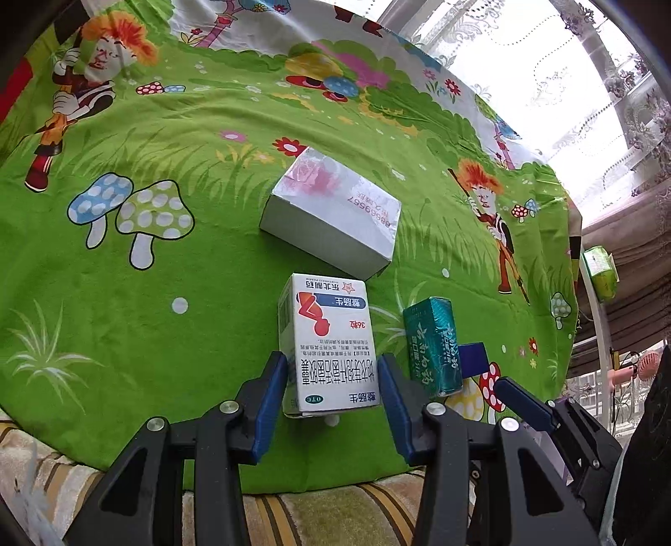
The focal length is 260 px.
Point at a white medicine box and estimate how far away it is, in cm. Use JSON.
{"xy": [331, 336], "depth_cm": 11.6}
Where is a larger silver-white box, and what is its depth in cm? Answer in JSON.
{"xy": [331, 210], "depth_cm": 15.7}
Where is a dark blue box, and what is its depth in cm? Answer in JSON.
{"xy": [472, 357], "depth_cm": 18.3}
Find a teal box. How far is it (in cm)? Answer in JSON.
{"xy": [434, 345], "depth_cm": 16.3}
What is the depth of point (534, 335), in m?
0.301
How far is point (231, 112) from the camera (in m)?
0.203
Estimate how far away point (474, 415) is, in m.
0.194
